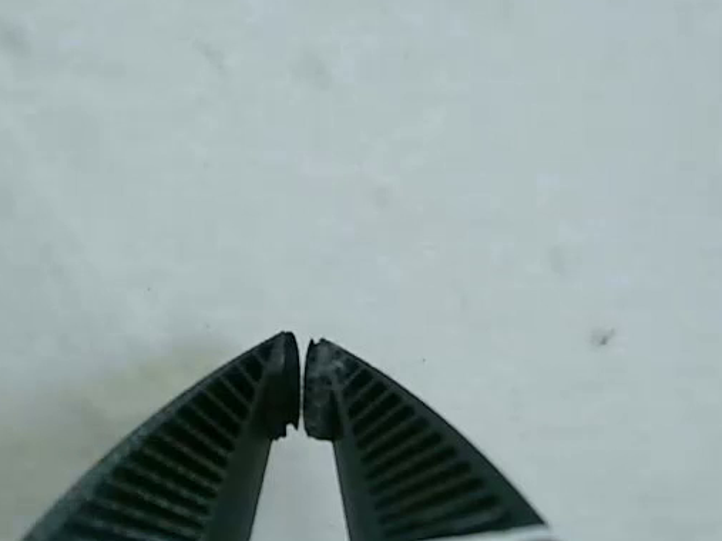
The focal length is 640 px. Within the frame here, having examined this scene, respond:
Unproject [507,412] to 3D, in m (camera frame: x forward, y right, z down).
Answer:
(0.167, 0.037, 0.036)

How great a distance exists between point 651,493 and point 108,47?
0.580 feet

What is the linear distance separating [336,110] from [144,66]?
46 mm

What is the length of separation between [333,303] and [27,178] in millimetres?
75

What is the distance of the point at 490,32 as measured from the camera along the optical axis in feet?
0.572

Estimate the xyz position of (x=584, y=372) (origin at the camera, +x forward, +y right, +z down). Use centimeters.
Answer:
(17.4, 5.9, 2.7)

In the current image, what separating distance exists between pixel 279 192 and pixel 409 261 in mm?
36

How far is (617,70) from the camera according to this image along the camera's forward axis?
18.5cm

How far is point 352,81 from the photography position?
0.162 meters

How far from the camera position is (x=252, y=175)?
0.502 ft

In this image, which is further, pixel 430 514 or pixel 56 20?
pixel 56 20

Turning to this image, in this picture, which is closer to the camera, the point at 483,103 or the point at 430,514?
the point at 430,514

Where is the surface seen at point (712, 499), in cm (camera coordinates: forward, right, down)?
(18.2, 9.6, 6.2)

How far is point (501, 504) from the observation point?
0.089 meters

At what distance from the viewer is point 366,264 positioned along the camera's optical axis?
15.9 centimetres

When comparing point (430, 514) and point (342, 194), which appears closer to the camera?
point (430, 514)

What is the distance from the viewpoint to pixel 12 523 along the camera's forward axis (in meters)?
0.135

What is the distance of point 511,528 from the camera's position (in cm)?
8.6

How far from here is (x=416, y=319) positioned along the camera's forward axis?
162mm

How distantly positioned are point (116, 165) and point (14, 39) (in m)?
0.035

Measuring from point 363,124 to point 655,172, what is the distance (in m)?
0.085
